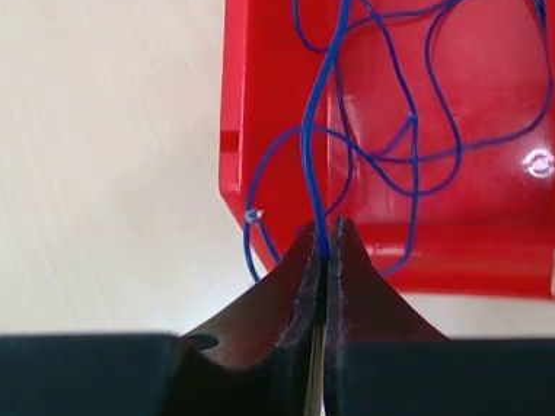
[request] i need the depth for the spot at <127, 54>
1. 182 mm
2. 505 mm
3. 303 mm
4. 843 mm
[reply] 3
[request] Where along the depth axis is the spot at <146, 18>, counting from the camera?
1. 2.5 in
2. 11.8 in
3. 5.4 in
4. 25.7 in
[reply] 2
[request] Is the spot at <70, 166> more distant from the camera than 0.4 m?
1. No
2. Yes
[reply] 1
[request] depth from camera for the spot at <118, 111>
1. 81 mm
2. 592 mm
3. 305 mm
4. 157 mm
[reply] 3
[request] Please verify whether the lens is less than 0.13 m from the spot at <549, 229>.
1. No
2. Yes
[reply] 1
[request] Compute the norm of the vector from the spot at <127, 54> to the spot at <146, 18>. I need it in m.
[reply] 0.021 m
